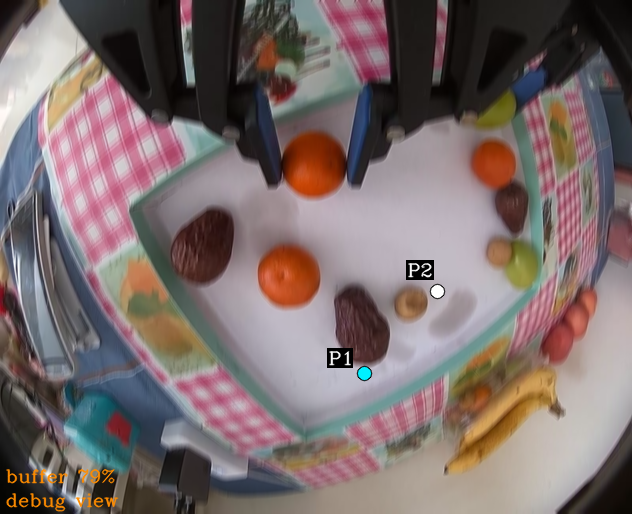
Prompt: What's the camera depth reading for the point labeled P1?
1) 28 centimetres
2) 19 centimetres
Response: 2)

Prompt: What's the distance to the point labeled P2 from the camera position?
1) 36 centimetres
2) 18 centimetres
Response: 2)

